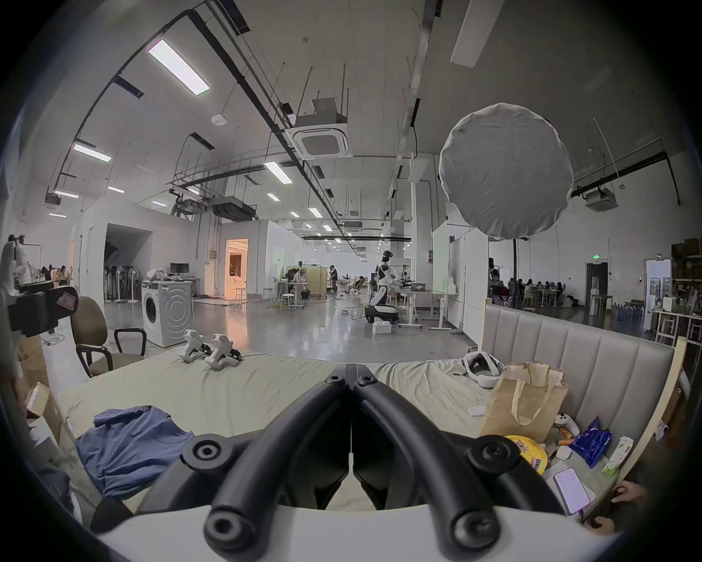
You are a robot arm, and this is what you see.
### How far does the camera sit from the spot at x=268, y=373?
0.937 m

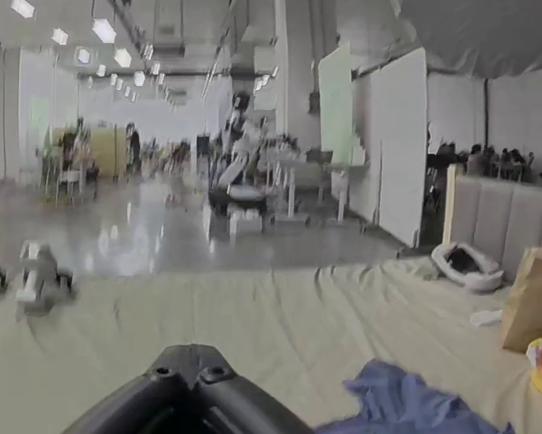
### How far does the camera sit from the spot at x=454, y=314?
0.960 m

